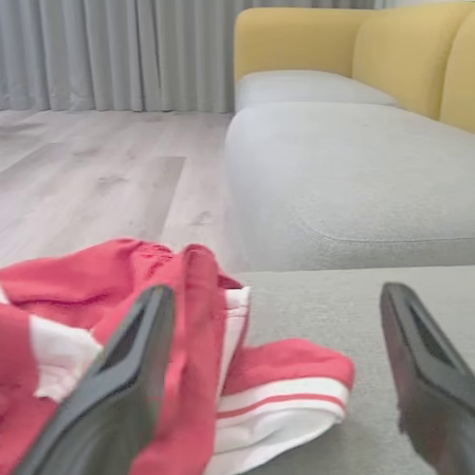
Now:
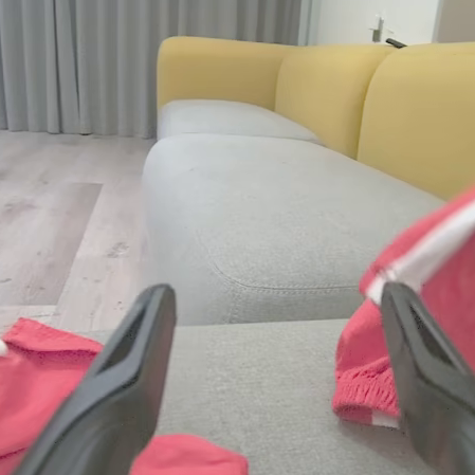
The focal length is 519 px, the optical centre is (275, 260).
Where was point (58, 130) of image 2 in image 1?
[142, 108]
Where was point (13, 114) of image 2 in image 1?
[100, 95]
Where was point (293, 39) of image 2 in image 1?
[370, 3]
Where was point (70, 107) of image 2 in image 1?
[152, 85]
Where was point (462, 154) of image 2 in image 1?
out of view
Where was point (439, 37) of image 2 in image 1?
out of view
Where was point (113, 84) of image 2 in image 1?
[191, 60]
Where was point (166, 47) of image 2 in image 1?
[242, 19]
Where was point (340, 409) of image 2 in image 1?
hidden
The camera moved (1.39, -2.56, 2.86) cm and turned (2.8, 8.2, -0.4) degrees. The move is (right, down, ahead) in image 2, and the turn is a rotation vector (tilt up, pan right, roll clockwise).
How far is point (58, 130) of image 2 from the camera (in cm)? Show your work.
In image 1: (142, 108)
Lens distortion: small
Corrected for the turn = (142, 108) rotated by (-2.8, -8.2, 0.4) degrees = (63, 127)
Parallax in x = 63 − 58 = 5 px, too small to triangulate
Depth ≈ 341.5 cm
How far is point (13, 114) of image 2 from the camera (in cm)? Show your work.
In image 1: (100, 95)
Lens distortion: small
Corrected for the turn = (100, 95) rotated by (-2.8, -8.2, 0.4) degrees = (17, 112)
Parallax in x = 17 − 13 = 4 px, too small to triangulate
Depth ≈ 331.2 cm
